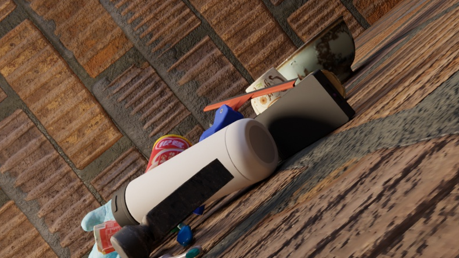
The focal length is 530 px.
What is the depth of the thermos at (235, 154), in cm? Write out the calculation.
Edge pixels: (118, 223), (272, 137)
True size across the line of sight ≈ 21.2 cm
Apparent size = sqrt((272 - 118)^2 + (223 - 137)^2) = 176 px
Depth = focal length * true size / apparent size = 530 * 21.2 / 176 = 63.8 cm
